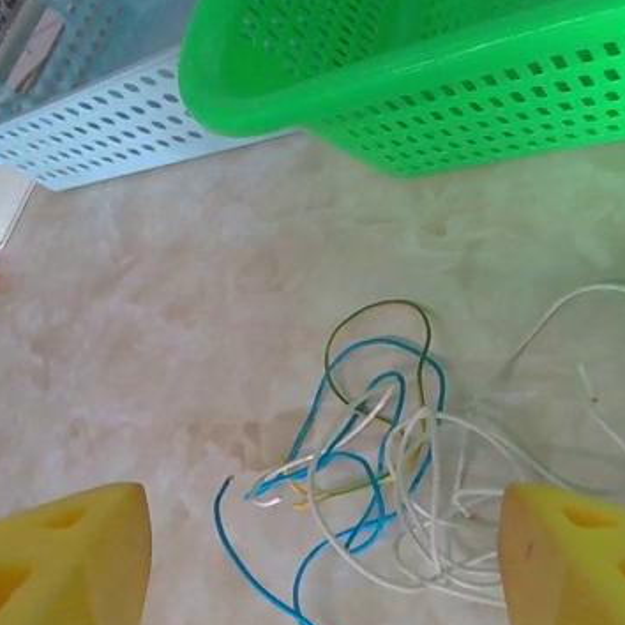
(1) In photo terms, if a rope tied to the light blue basket located at (99, 112) is pulled leftwards, does the light blue basket located at (99, 112) move toward the centre or away from the centre?
Options: toward the centre | away from the centre
Solution: away from the centre
(2) Should a planner that only sees the right half of the picture be able to grasp the green basket located at (433, 46)?
Options: no | yes
Solution: yes
(3) If the green basket located at (433, 46) were pushed a little toward the right edge of the frame, would it get farther from the centre?
Options: yes | no
Solution: yes
(4) Say someone nudges the light blue basket located at (99, 112) straight away from the middle of the picture. Would it slide left or right?
Options: right | left
Solution: left
